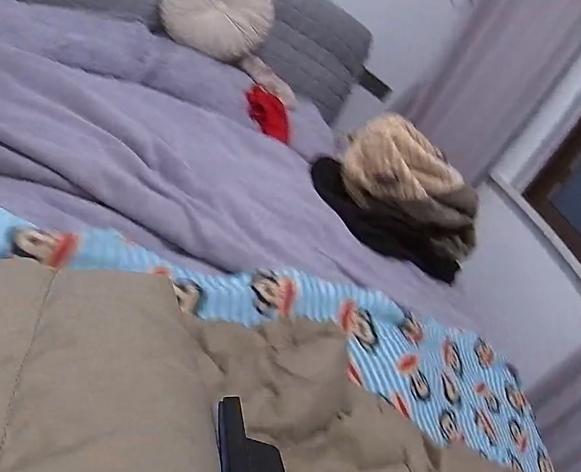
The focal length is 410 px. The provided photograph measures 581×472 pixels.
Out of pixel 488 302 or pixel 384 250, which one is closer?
pixel 384 250

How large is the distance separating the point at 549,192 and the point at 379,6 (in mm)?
1075

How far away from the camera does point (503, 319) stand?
4.445ft

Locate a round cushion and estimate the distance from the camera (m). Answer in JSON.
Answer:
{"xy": [215, 9], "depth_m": 1.215}

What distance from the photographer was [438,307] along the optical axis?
0.855 metres

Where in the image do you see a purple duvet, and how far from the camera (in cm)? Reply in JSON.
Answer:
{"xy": [46, 142], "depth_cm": 45.1}

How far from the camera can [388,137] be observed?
83.6 cm

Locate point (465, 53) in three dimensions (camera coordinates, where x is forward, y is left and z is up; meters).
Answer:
(1.733, -0.874, 0.897)

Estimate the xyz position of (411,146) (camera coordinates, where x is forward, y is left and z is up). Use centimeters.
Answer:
(83.1, -25.8, 19.1)

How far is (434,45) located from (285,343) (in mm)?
1981

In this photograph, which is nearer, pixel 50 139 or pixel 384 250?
pixel 50 139

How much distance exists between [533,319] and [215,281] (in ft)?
4.122

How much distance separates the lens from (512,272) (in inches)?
55.15

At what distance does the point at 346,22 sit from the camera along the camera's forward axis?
5.163 ft

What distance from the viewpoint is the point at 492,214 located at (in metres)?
1.563

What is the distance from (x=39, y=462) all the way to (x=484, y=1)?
2.267 meters

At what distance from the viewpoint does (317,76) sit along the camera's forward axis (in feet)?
5.264

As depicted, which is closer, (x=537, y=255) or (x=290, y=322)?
(x=290, y=322)

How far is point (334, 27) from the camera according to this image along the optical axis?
5.096 feet
